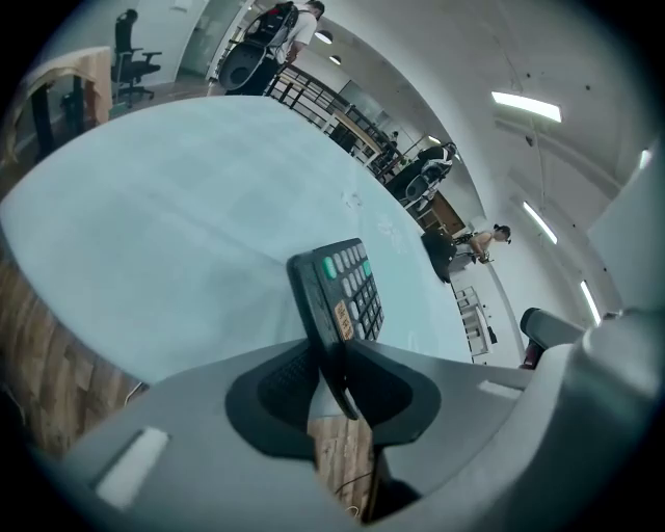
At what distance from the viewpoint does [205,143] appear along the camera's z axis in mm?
155

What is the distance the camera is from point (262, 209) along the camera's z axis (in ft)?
0.57

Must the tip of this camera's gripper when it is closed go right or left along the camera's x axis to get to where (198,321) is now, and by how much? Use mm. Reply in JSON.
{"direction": "left", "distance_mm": 101}

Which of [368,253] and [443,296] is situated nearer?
[368,253]

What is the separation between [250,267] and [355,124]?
12.575 ft

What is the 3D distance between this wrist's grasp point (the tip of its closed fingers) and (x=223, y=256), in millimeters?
119

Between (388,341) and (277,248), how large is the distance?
19.4cm

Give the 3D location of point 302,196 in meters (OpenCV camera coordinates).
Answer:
(-0.046, -0.107, 0.239)

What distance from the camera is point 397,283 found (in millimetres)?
309

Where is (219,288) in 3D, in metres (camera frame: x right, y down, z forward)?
(-0.088, 0.020, 0.108)

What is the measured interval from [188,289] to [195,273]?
0.01 m

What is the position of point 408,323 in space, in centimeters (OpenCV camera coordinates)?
(14.4, 11.3, 26.5)

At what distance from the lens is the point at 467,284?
4143mm

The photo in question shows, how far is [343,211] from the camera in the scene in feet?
0.99

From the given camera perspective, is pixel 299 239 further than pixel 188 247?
Yes

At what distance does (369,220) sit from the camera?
14.41 inches

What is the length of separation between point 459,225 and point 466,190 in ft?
4.75

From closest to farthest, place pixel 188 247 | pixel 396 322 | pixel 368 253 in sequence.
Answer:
pixel 188 247, pixel 396 322, pixel 368 253

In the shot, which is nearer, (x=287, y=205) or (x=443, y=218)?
(x=287, y=205)

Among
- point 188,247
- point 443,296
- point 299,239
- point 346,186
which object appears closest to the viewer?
point 188,247

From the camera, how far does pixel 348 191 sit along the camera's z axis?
1.222ft

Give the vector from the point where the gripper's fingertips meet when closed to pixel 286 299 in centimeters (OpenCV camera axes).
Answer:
(-5.1, -1.9, 3.2)

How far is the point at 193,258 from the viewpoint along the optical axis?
10.3 cm

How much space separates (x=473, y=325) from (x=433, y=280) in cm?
460.0

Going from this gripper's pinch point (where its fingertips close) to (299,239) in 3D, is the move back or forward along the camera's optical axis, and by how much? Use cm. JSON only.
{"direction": "forward", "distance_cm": 8.1}

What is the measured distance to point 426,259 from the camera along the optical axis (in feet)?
1.94

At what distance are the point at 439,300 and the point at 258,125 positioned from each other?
72.2 centimetres
